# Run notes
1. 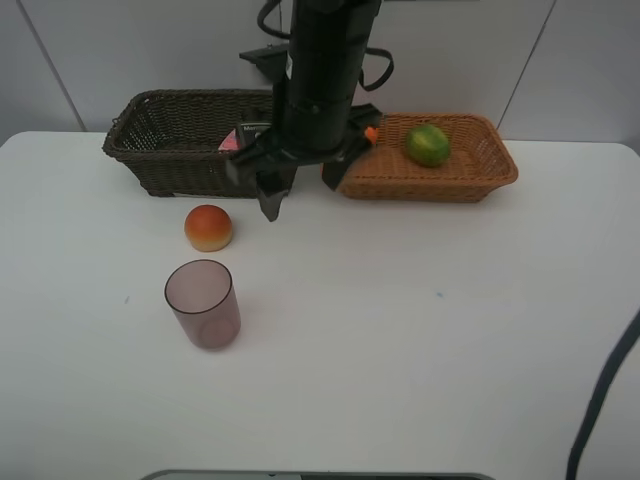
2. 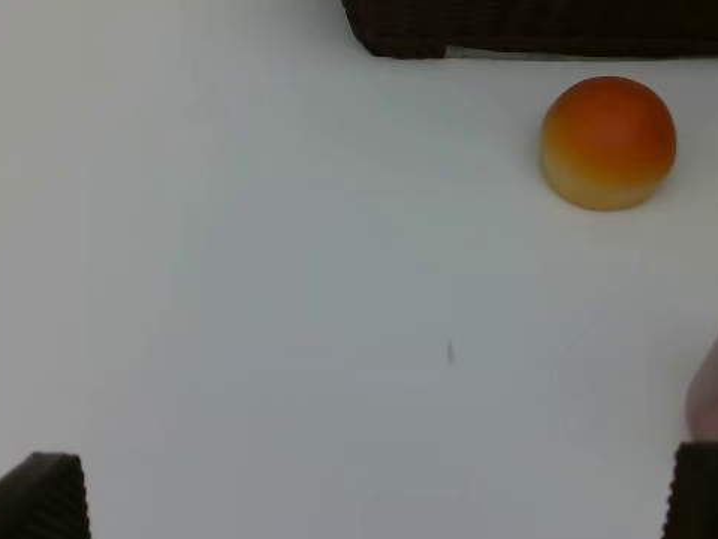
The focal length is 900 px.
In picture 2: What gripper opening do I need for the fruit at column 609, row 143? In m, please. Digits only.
0.066
